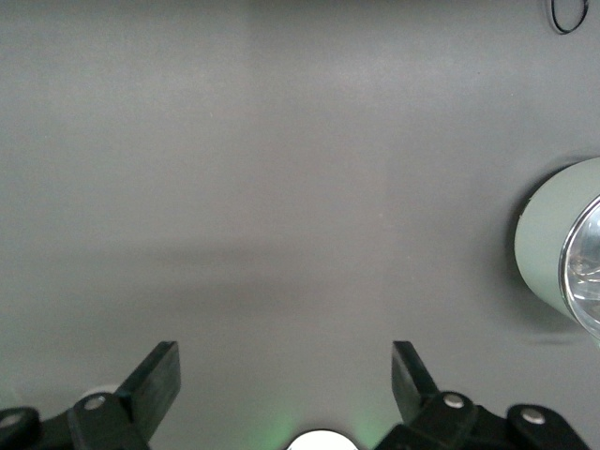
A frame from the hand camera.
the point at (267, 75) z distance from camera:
53.9 centimeters
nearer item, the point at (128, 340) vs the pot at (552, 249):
the pot at (552, 249)
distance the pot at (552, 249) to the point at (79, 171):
71.4 centimeters
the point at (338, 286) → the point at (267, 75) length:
35.4 centimeters
